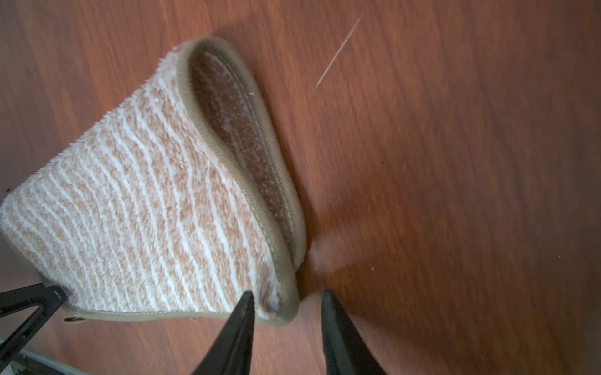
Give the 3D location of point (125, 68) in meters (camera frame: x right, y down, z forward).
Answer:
(-0.106, -0.069, 0.133)

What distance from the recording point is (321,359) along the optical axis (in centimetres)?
11.0

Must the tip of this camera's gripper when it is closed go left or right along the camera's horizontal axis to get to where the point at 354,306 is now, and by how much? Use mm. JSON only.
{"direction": "right", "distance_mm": 28}

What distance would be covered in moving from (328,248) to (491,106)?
0.249ft

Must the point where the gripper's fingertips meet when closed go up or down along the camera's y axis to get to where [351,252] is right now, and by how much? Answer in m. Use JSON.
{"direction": "up", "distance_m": 0.023}

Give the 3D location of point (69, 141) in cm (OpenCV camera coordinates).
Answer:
(-18.4, -3.4, 17.3)

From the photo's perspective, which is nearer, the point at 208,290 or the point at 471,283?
the point at 471,283

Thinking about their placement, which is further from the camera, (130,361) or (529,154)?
(130,361)

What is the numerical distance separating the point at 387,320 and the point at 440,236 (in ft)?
0.139

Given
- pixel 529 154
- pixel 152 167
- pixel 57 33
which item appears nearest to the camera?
pixel 529 154

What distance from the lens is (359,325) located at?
0.322 feet

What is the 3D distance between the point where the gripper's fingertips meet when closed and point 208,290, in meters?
0.051

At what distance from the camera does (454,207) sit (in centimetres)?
7.6

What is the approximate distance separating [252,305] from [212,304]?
0.144ft

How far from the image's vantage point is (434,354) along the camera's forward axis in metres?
0.087

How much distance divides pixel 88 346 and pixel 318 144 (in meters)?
0.328

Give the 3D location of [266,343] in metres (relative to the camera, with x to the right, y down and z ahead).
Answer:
(-0.016, 0.086, 0.123)

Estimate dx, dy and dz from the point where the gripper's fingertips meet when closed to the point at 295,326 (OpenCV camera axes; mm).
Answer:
(0, 20, 18)

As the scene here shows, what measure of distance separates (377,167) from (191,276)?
0.110m

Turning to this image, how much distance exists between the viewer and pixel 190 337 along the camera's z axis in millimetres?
151

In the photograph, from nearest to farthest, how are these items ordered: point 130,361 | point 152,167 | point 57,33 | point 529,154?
point 529,154 < point 152,167 < point 57,33 < point 130,361

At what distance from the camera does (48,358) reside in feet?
0.958

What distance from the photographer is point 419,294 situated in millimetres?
85

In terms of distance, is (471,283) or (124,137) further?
(124,137)

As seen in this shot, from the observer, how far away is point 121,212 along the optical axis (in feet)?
0.434

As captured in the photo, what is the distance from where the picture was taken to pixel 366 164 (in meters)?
0.085

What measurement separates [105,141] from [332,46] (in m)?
0.138
